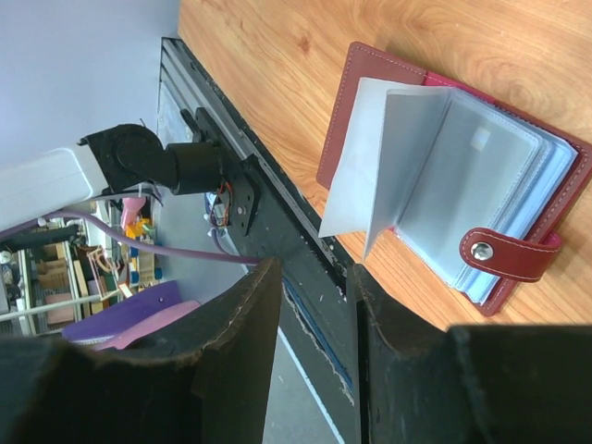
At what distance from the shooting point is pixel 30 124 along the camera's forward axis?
67.3 centimetres

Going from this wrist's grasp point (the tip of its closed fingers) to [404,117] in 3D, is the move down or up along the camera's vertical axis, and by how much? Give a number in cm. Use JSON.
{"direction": "up", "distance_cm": 7.3}

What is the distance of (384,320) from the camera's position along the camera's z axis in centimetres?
8.5

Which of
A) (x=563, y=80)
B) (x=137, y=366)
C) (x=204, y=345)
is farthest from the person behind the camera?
(x=563, y=80)

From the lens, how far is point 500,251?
0.564ft

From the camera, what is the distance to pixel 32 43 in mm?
604

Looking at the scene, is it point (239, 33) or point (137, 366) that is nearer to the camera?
point (137, 366)

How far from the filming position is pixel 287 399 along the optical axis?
0.45 m

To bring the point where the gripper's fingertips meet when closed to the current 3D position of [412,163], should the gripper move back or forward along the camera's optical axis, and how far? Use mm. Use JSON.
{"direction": "forward", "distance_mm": 82}

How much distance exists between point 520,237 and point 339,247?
0.17 meters

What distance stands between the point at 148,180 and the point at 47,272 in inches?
183.71

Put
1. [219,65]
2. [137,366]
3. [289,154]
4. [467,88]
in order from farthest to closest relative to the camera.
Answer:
[219,65] > [289,154] > [467,88] > [137,366]

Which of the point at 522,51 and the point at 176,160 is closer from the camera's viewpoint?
the point at 522,51

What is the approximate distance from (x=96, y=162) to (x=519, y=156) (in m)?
0.39

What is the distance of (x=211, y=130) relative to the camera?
20.66 inches

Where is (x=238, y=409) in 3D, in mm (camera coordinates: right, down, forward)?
(-12, 39, 85)

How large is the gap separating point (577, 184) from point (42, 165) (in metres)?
0.44

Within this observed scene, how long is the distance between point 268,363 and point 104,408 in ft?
0.28

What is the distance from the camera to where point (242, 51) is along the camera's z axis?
435mm

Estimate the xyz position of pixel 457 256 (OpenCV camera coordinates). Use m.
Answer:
(0.091, 0.019, 0.216)

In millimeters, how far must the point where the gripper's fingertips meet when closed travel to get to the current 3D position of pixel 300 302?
255

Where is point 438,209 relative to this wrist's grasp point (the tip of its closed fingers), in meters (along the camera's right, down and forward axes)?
(0.076, -0.024, 0.074)

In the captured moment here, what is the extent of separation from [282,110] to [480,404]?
37.2 centimetres

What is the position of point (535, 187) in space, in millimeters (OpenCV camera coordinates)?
(112, -16, 176)

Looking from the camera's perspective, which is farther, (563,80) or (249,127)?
(249,127)

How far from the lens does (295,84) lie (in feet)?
1.16

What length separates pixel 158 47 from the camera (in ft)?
2.25
